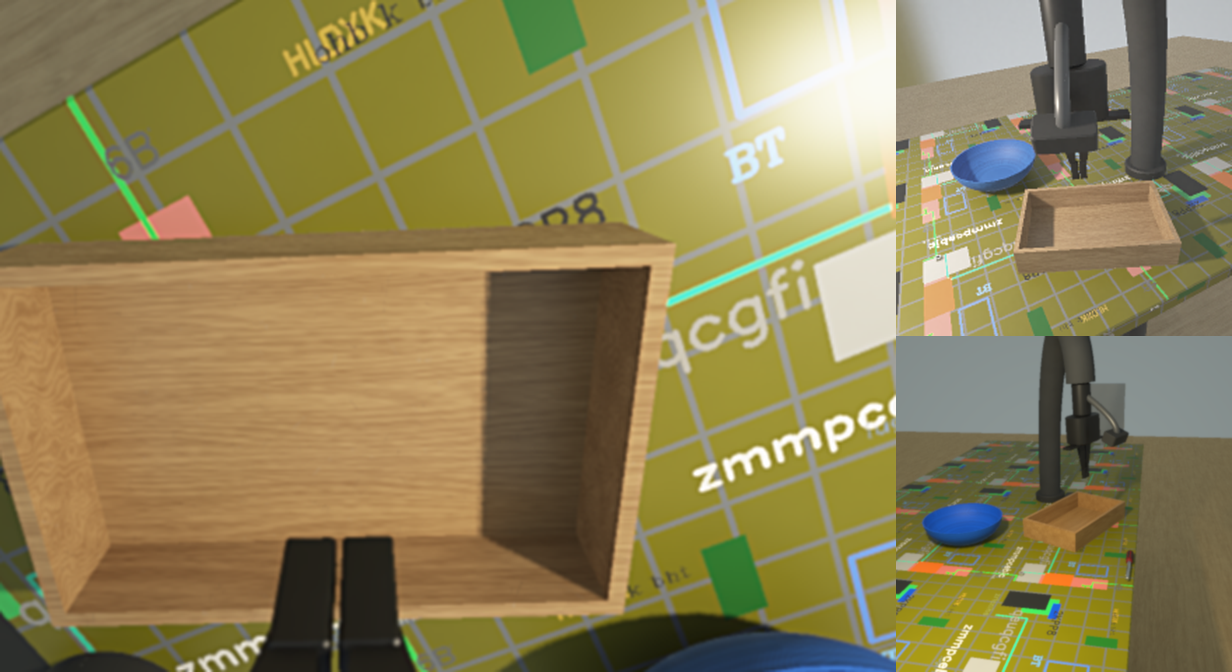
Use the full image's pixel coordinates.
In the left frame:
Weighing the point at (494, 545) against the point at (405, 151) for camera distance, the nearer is the point at (405, 151).
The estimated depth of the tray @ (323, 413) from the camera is 10.0 inches.
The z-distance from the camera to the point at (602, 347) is 9.8 inches.
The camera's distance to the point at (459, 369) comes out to 10.0 inches.
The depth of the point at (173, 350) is 9.4 inches.
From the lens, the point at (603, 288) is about 9.6 inches away.
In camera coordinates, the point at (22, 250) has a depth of 8.1 inches.
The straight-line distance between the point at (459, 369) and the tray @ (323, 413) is 2.5 inches.
